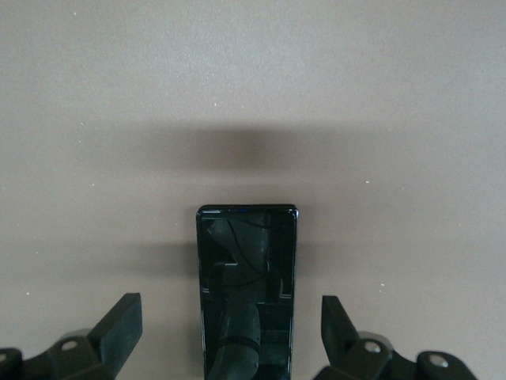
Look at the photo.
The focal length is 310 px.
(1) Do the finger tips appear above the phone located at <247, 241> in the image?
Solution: no
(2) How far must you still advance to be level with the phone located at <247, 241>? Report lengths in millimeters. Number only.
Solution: 54
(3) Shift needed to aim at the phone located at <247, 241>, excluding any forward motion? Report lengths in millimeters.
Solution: 6 right / 18 up
